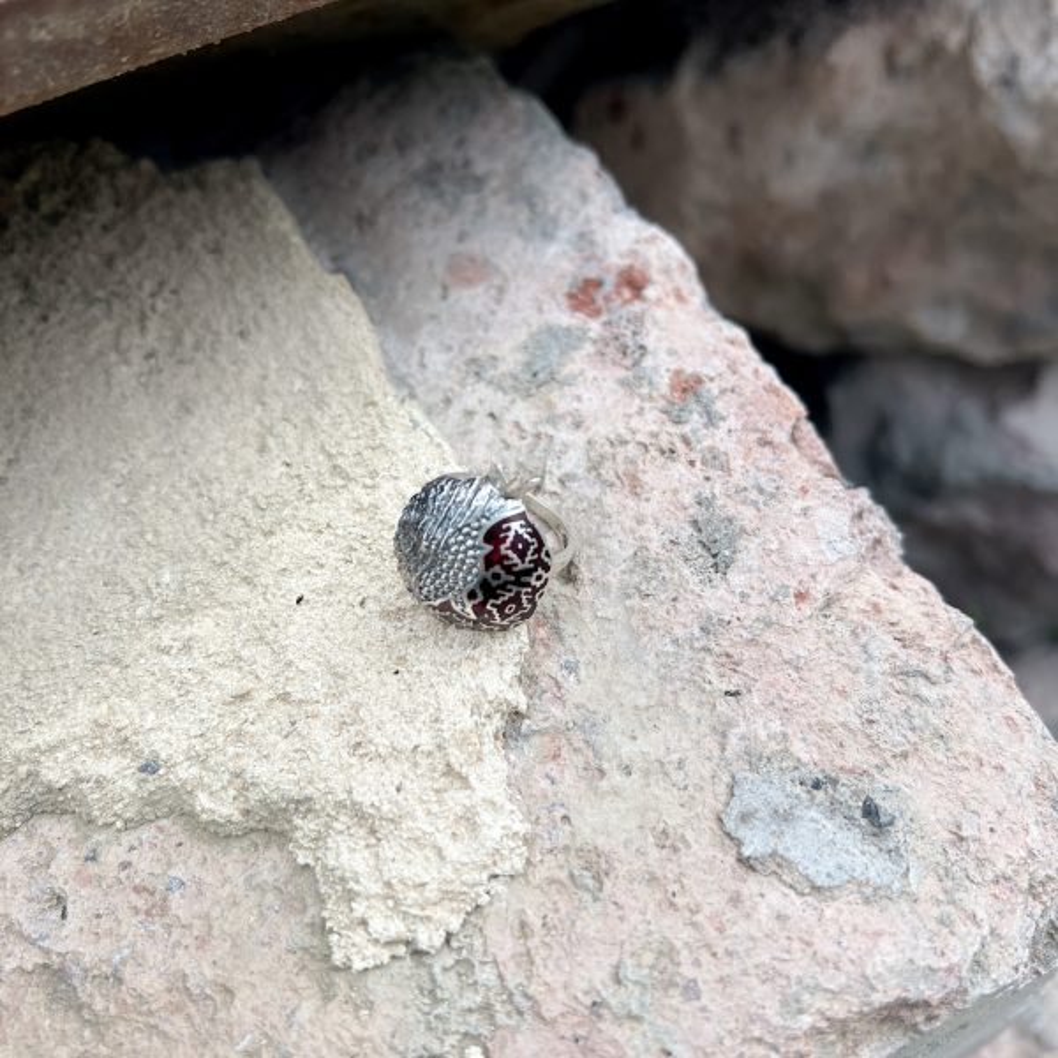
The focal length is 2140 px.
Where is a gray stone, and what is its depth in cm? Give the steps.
Location: (817, 831)
Endpoints: (729, 803), (907, 861)
Apparent span = √((907 - 729)² + (861 - 803)²) = 187 px
Real span ≈ 2.5 cm
Depth = focal length × real span / apparent span = 2140 × 2.5 / 187 = 28.6 cm
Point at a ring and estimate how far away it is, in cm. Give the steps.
Location: (478, 549)
Endpoints: (397, 529), (563, 566)
Apparent span = √((563 - 397)² + (566 - 529)²) = 170 px
Real span ≈ 2.4 cm
Depth = focal length × real span / apparent span = 2140 × 2.4 / 170 = 30.2 cm
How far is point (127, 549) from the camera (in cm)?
31.9
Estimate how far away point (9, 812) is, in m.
0.30
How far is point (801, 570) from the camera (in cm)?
31.2
